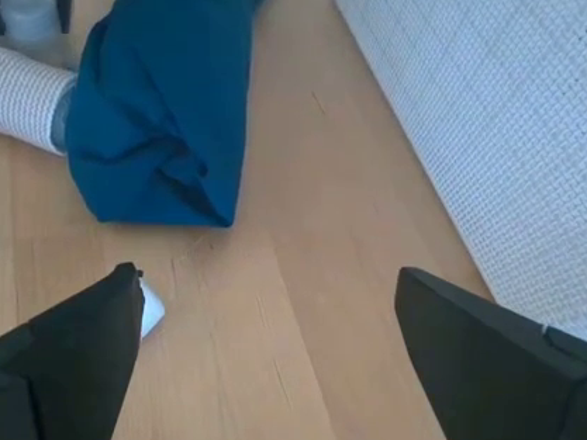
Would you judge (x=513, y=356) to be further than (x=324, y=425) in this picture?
No

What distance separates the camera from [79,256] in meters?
0.23

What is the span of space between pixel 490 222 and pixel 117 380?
231 millimetres

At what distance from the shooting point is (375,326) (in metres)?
0.26

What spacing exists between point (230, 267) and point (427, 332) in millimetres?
168

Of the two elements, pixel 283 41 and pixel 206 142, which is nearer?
pixel 206 142

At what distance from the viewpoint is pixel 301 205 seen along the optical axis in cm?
28.5

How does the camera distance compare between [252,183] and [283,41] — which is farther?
[283,41]

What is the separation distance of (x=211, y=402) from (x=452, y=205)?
0.18 m

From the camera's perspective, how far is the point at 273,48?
1.159ft

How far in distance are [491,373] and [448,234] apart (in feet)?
0.75

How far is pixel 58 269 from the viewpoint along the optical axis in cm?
22.8

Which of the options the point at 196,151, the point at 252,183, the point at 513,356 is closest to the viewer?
the point at 513,356

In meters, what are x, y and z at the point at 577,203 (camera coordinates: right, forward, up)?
(0.120, 0.211, 0.007)

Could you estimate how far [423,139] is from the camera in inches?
12.11

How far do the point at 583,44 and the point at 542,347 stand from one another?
16.7cm

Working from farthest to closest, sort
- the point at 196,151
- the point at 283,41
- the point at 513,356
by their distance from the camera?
the point at 283,41 > the point at 196,151 > the point at 513,356

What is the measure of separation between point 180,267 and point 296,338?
0.07 m

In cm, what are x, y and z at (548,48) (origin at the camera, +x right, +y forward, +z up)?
(10.6, 20.8, 7.3)

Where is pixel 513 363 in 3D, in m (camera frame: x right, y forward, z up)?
(0.033, 0.074, -0.022)

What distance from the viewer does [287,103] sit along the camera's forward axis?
0.33 m

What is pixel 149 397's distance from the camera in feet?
0.69

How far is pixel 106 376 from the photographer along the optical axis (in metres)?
0.08
